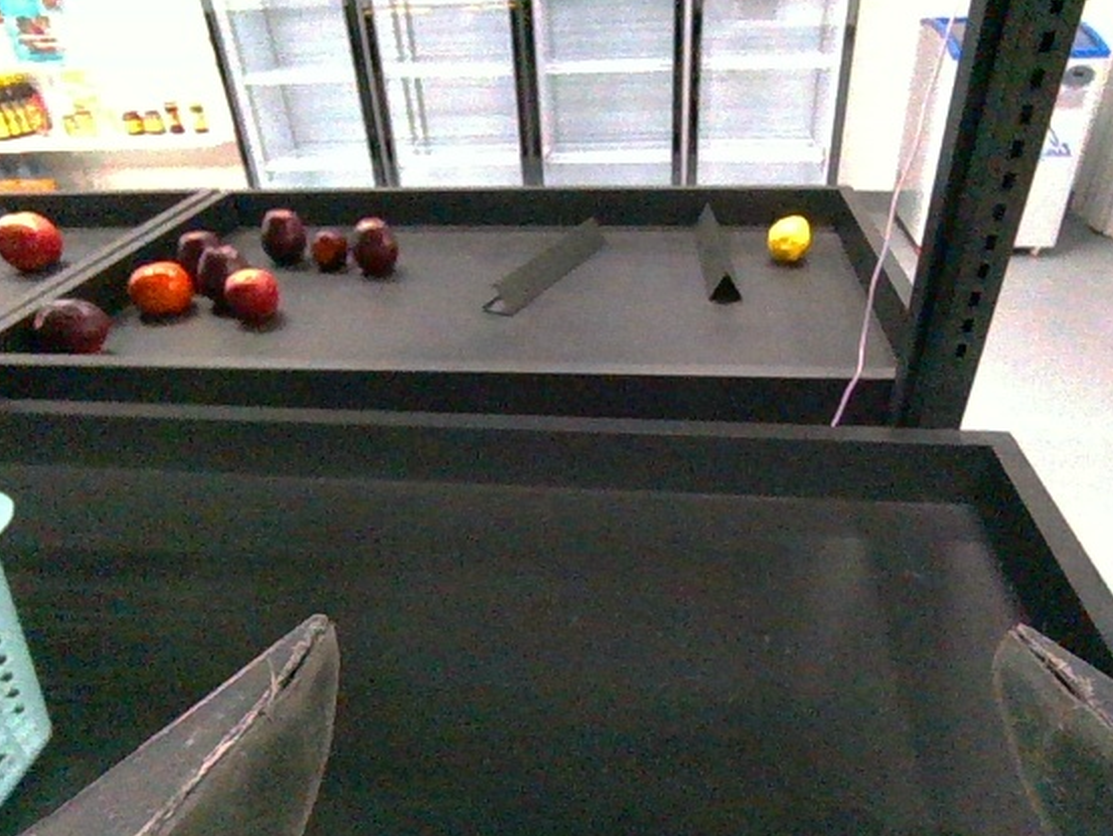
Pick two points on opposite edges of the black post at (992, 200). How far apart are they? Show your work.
Physical size ≈ 7.1 cm
Endpoints: (937, 184), (1024, 210)
Size in the image = sqrt((1024 - 937)^2 + (210 - 184)^2) = 91 px
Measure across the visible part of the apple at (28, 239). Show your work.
Physical size ≈ 10.2 cm
Endpoints: (28, 212), (28, 270)
Size in the image = 270 - 212 = 58 px
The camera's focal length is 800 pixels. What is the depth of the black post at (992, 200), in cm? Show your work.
Distance from the camera = focal length * physical size / size in the image = 800 * 7.1 / 91 = 62.4 cm
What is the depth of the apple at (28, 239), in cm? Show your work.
Distance from the camera = focal length * physical size / size in the image = 800 * 10.2 / 58 = 140.7 cm
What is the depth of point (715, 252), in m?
1.265
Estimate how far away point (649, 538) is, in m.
0.734
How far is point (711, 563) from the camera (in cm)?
70.4
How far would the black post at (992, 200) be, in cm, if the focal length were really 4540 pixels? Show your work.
Distance from the camera = focal length * physical size / size in the image = 4540 * 7.1 / 91 = 354.2 cm
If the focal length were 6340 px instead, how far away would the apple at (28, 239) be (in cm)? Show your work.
Distance from the camera = focal length * physical size / size in the image = 6340 * 10.2 / 58 = 1115.0 cm
